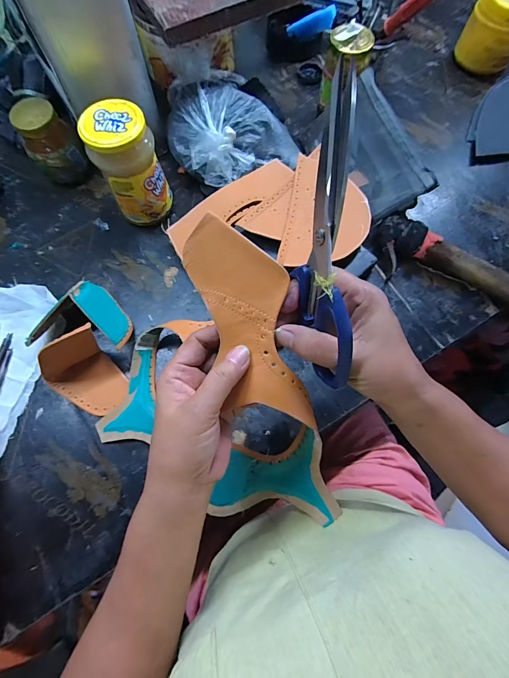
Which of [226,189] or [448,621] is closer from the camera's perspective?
[448,621]

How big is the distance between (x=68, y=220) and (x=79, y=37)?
0.707 ft

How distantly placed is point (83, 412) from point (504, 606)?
0.404m

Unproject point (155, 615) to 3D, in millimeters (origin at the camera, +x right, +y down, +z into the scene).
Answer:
(-70, 195, 230)

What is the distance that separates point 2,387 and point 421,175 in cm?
58.8

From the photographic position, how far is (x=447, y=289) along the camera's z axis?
1.436ft

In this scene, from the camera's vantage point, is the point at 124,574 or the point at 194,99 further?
the point at 194,99

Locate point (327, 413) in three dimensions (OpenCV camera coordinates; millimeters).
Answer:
(87, 89, 384)

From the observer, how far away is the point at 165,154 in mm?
513

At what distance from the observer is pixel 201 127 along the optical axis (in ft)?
1.479

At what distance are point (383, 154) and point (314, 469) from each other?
42.7cm

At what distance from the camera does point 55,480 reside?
1.193ft

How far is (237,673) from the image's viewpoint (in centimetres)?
18.3

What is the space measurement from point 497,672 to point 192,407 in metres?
0.206

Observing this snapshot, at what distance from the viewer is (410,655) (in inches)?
6.73

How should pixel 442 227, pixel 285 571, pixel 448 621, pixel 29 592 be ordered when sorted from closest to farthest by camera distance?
pixel 448 621
pixel 285 571
pixel 29 592
pixel 442 227

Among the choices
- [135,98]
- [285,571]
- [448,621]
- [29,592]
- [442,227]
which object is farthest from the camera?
[442,227]

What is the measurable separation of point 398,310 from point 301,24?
536 millimetres

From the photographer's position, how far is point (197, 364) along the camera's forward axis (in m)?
0.264

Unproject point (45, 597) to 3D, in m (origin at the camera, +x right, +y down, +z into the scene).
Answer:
(-0.208, 0.258, 0.324)

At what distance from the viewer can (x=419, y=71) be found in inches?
23.08

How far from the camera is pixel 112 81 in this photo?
40.6 cm
